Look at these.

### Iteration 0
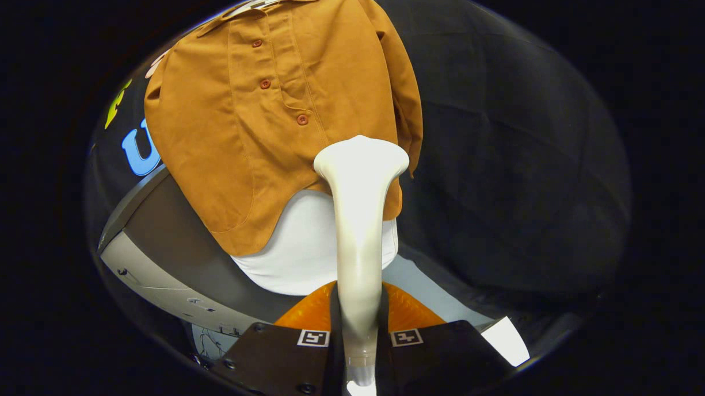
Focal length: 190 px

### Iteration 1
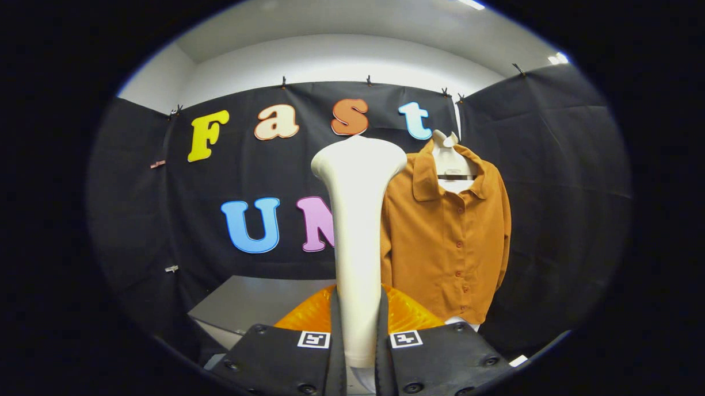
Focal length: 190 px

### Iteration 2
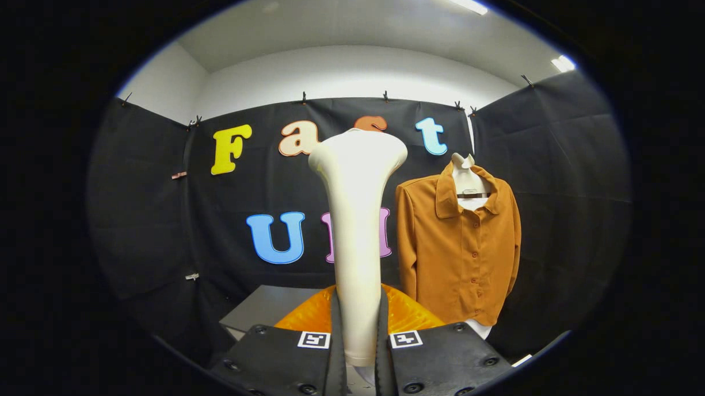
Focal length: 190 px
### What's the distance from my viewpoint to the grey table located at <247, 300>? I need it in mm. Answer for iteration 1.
400 mm from the camera.

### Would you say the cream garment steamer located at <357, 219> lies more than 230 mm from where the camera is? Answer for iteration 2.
no

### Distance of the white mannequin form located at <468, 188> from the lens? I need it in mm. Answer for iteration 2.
460 mm, roughly.

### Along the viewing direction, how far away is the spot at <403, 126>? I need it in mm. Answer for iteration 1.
Around 977 mm.

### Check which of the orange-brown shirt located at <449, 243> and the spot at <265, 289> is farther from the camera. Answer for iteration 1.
That's the spot at <265, 289>.

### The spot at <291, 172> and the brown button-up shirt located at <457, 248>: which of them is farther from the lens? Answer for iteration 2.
The spot at <291, 172> sits farther back.

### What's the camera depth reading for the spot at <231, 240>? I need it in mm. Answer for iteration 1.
About 806 mm from the camera.

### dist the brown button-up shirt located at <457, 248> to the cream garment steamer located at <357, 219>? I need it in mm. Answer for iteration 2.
427 mm

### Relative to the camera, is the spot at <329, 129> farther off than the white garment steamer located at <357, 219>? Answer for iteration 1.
yes

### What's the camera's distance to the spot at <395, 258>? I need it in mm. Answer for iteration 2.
That's 933 mm.

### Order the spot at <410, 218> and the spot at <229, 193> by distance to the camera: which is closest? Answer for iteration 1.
The spot at <410, 218>, it seems.

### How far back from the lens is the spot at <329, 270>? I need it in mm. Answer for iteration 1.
It's about 908 mm away.

